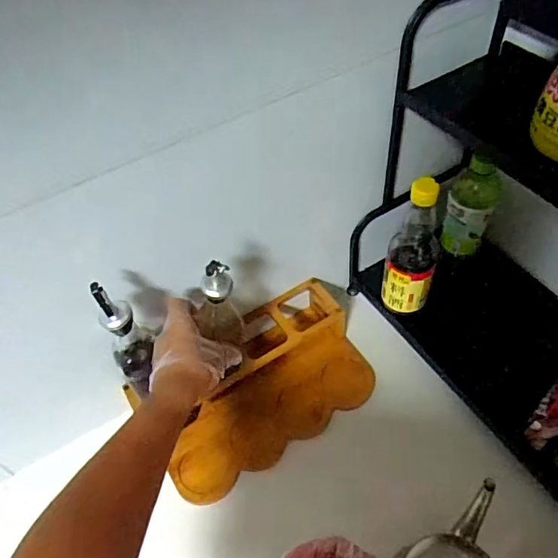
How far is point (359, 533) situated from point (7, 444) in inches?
19.37

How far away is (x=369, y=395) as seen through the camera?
720mm

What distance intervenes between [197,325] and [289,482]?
0.261 metres

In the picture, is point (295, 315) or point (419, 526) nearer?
point (419, 526)

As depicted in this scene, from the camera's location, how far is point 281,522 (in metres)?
0.645

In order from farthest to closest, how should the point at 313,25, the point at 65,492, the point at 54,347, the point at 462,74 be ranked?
the point at 54,347
the point at 462,74
the point at 313,25
the point at 65,492

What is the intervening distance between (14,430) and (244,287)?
38.2 cm

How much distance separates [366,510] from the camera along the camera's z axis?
64.2cm

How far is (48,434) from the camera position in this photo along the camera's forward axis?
0.747 m

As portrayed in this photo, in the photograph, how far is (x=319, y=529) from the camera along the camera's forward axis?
2.089 feet

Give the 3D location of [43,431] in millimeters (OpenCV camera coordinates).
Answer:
(-346, 223, 741)

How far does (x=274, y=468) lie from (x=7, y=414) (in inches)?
14.84

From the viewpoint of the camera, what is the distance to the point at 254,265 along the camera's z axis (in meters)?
0.674

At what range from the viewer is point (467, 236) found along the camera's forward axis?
2.473 ft

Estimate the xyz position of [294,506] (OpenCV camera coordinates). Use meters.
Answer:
(0.020, 0.295, 0.655)

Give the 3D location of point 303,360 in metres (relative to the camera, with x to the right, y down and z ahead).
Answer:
(0.037, 0.123, 0.761)

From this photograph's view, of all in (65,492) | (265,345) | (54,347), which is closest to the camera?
(65,492)

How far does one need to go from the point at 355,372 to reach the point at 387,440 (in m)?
0.105

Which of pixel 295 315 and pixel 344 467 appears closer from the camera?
pixel 344 467

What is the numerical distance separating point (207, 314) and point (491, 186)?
422mm

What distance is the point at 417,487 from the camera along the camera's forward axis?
2.144ft

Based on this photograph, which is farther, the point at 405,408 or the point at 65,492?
the point at 405,408

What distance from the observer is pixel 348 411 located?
0.711 m
